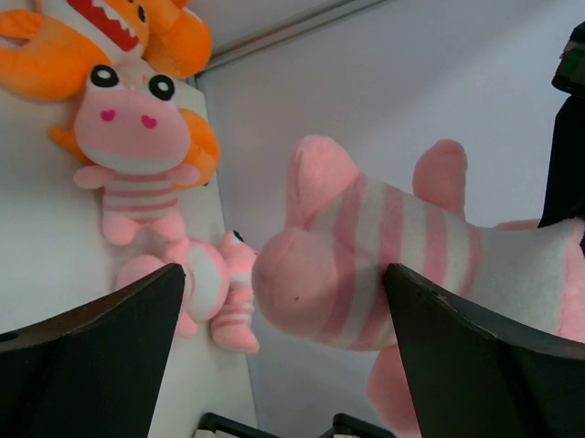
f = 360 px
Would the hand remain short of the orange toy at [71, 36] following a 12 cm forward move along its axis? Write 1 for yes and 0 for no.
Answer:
1
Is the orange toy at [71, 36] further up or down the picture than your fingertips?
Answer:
up
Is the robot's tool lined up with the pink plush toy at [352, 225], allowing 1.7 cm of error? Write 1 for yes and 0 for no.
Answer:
0
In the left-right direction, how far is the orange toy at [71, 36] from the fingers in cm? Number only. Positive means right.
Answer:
-22.5
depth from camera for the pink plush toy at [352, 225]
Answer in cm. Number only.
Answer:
14.6
